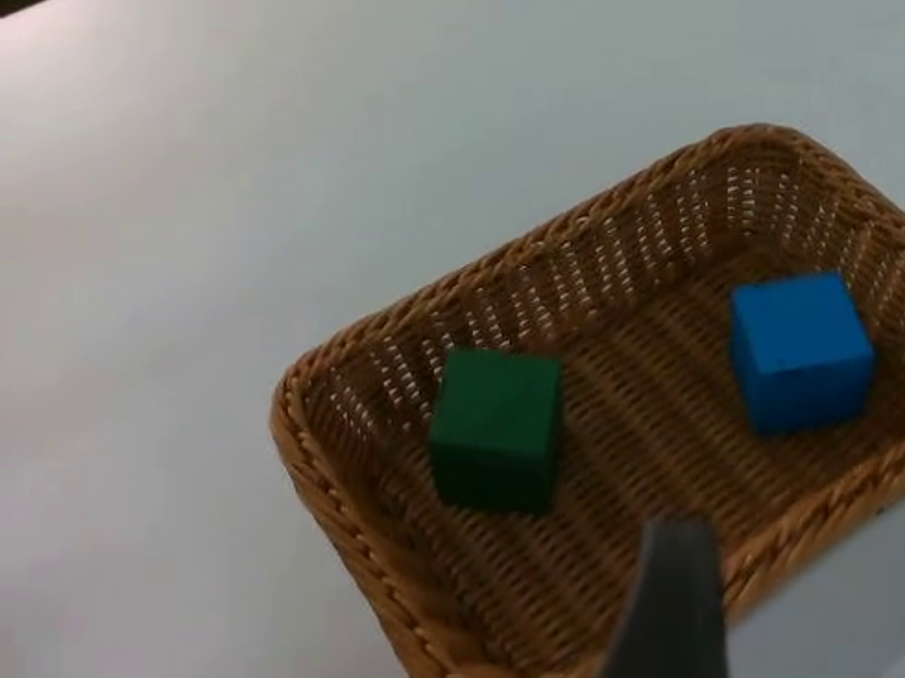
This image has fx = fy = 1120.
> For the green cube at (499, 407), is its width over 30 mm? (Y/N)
Y
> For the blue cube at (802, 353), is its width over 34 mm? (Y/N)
Y
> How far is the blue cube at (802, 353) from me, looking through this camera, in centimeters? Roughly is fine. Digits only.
48
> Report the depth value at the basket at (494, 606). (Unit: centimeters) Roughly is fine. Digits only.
47
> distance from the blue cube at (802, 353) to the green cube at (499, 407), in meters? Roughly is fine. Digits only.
0.13
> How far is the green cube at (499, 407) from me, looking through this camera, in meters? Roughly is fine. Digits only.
0.47
